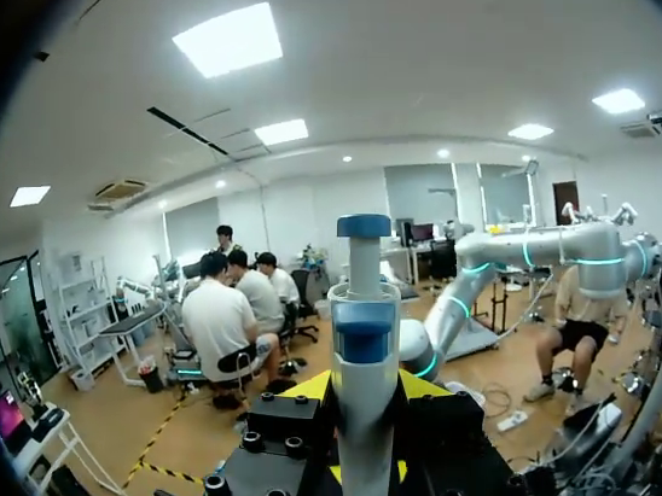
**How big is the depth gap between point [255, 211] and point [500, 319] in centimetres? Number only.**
292

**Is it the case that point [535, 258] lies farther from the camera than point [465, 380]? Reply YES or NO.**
NO

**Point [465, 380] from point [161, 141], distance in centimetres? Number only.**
376

